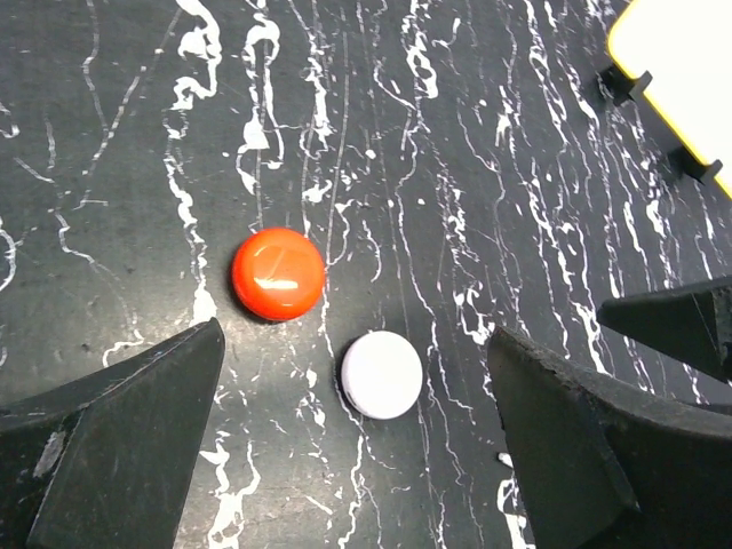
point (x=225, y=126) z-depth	0.26 m
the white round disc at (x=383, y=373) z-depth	0.25 m
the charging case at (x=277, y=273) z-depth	0.23 m
